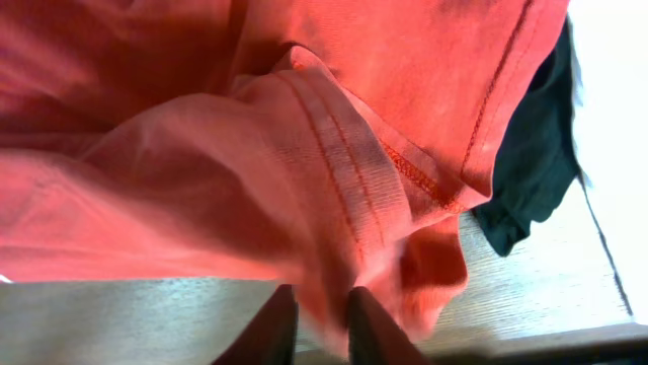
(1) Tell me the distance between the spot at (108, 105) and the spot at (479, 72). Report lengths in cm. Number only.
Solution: 17.9
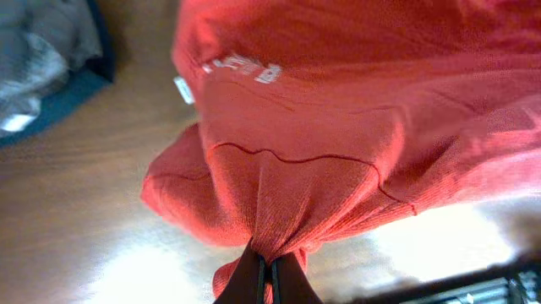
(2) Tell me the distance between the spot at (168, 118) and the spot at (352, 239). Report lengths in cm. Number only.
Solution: 31.8
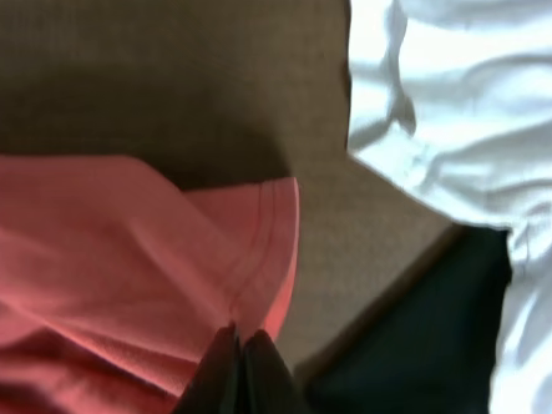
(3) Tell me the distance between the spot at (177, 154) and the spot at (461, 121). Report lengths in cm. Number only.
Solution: 12.2
